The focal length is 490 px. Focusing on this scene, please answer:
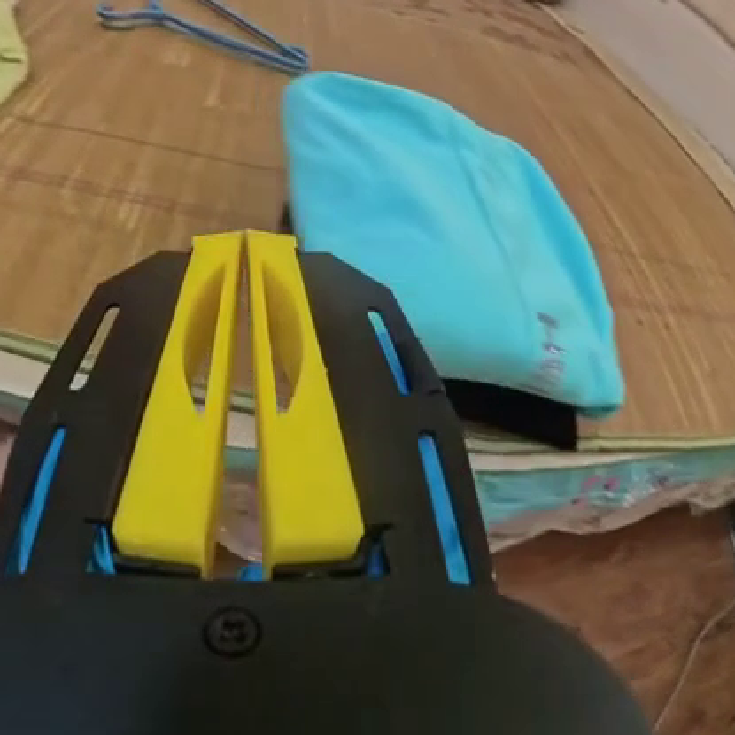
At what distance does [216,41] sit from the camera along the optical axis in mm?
596

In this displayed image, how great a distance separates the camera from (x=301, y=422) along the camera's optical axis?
79 millimetres

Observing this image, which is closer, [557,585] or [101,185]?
[101,185]

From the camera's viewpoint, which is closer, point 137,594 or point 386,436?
point 137,594

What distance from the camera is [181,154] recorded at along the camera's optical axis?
0.440 meters

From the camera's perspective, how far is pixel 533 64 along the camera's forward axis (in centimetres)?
98.8

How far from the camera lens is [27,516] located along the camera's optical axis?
5.8 centimetres

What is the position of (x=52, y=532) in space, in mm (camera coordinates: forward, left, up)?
(57, 40, -25)

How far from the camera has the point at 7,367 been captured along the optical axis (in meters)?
0.272

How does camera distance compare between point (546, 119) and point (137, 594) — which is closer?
point (137, 594)

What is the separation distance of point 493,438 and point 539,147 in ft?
1.725

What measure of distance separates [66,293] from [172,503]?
32.3 cm

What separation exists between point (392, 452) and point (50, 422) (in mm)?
53

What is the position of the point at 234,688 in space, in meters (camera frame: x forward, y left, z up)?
(0.048, 0.011, -0.035)

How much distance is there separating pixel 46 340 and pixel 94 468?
0.289 meters

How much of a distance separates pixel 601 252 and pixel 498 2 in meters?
1.177

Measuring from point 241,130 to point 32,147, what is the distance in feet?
0.767

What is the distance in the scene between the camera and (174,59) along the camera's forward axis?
0.541m

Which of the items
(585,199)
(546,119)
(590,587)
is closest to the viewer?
(585,199)

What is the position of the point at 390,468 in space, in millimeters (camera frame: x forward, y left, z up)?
(76, -4, -15)

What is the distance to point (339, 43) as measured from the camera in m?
0.728

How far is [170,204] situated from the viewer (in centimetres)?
40.0

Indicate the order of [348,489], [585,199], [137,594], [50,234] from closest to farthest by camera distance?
1. [137,594]
2. [348,489]
3. [50,234]
4. [585,199]
